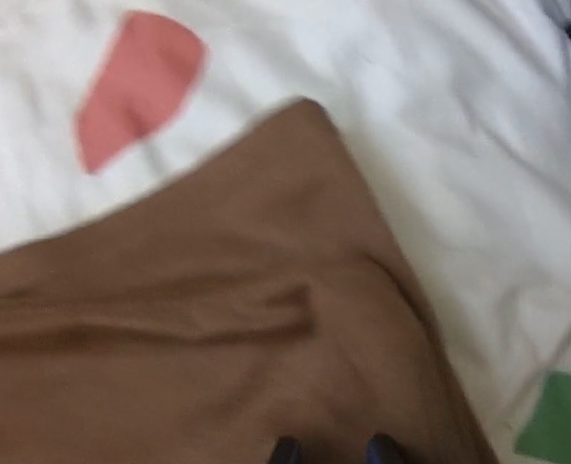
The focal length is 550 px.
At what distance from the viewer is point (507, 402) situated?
19.4cm

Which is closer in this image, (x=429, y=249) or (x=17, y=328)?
(x=17, y=328)

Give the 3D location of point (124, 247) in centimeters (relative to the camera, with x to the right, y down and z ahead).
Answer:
(-6.0, 0.4, 19.6)

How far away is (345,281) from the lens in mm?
179

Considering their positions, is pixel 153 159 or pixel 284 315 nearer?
pixel 284 315

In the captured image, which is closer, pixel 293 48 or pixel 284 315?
pixel 284 315

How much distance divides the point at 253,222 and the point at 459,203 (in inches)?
3.39

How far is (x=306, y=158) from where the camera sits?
20.3cm

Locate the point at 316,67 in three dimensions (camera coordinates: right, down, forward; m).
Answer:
(0.013, -0.073, 0.235)

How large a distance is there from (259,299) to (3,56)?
0.186 meters

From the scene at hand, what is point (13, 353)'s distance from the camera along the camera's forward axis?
0.176 meters

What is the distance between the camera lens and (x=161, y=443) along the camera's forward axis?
16.4cm

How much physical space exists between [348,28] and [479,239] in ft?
0.372

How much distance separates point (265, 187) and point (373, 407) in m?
0.088

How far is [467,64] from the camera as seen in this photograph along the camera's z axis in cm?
23.8

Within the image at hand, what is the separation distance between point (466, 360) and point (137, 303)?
124 millimetres

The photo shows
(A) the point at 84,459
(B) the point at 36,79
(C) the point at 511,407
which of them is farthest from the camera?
(B) the point at 36,79

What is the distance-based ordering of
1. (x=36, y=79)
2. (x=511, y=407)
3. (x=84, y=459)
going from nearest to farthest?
(x=84, y=459) → (x=511, y=407) → (x=36, y=79)

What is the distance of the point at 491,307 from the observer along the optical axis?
0.674 ft

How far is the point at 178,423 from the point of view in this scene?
0.167m

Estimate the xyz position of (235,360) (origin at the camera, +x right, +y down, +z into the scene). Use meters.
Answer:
(-0.017, 0.042, 0.175)

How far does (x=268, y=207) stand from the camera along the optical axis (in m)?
0.199
